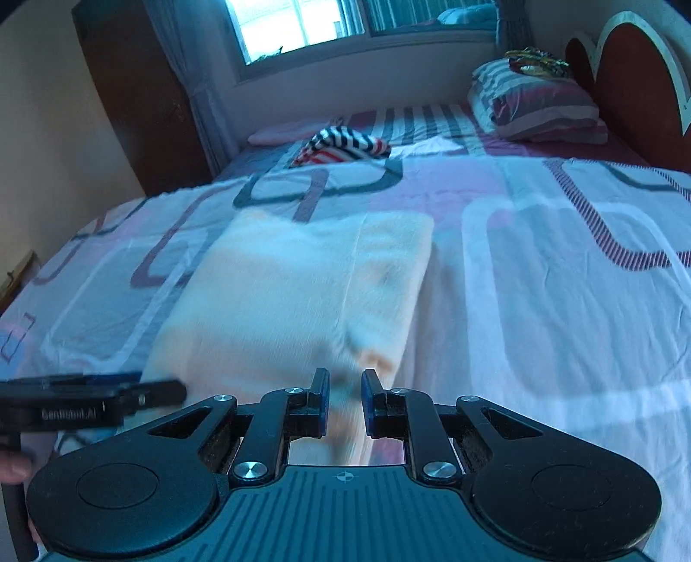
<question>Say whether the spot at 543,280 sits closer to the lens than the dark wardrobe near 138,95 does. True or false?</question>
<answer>true</answer>
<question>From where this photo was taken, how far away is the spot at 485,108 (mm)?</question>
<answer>Roughly 1132 millimetres from the viewpoint.</answer>
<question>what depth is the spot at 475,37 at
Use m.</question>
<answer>It's 1.234 metres away.</answer>
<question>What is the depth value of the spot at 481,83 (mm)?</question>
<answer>Roughly 1199 millimetres.</answer>
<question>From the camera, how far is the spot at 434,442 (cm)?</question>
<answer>About 6.6 centimetres from the camera.</answer>
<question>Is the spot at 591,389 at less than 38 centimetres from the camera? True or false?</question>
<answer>true</answer>
